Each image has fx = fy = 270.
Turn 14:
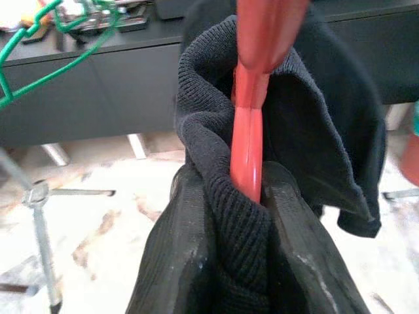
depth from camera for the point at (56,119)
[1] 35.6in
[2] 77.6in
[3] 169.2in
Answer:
[1] 35.6in
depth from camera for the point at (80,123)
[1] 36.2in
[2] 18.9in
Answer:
[1] 36.2in
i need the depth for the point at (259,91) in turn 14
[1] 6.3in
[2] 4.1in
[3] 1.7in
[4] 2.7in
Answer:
[4] 2.7in
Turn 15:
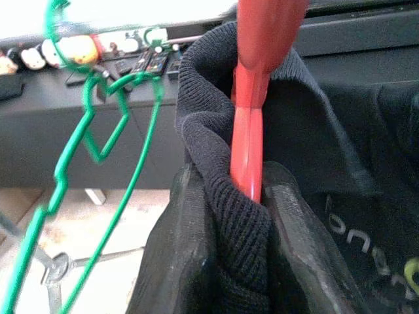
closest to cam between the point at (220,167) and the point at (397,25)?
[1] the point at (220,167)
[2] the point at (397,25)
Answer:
[1] the point at (220,167)
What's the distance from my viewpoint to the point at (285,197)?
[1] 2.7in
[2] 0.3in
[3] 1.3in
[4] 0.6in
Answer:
[1] 2.7in
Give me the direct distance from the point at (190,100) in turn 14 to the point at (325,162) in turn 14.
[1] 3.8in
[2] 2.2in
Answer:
[2] 2.2in
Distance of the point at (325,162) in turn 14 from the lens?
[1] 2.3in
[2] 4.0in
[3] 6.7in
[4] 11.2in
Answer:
[2] 4.0in
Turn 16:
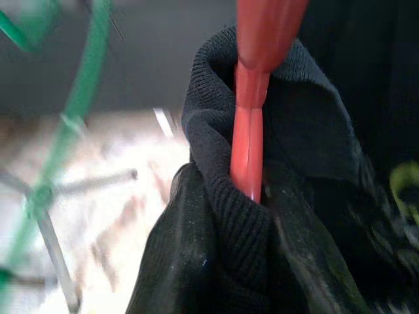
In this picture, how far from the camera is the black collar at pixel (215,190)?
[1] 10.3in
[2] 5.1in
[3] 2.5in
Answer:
[3] 2.5in
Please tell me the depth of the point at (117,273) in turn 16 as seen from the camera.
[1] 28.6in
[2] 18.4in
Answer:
[1] 28.6in
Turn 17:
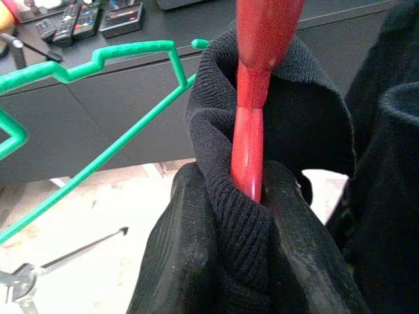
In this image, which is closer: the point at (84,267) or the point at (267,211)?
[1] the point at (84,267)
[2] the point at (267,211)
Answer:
[2] the point at (267,211)
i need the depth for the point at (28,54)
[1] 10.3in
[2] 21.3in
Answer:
[2] 21.3in
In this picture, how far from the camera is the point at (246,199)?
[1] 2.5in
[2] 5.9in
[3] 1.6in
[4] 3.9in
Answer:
[1] 2.5in
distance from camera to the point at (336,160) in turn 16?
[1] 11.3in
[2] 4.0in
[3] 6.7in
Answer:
[2] 4.0in
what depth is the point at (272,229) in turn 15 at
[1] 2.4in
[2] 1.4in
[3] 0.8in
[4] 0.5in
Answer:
[1] 2.4in
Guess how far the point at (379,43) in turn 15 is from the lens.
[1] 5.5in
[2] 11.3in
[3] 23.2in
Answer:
[3] 23.2in
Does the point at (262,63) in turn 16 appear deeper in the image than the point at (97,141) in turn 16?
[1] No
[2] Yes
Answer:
[1] No
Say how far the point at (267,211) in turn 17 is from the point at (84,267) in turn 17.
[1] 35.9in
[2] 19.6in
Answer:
[1] 35.9in
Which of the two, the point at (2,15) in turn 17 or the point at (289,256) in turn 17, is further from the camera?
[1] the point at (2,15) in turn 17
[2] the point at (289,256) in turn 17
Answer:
[1] the point at (2,15) in turn 17
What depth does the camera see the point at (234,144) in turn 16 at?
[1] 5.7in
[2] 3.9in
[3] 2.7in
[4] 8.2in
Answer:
[3] 2.7in
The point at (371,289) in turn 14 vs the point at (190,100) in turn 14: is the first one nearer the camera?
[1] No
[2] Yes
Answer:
[1] No
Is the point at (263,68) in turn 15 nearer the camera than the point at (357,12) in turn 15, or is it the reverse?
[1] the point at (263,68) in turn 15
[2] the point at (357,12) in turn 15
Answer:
[1] the point at (263,68) in turn 15
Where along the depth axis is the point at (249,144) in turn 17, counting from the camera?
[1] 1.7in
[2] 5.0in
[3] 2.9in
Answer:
[3] 2.9in
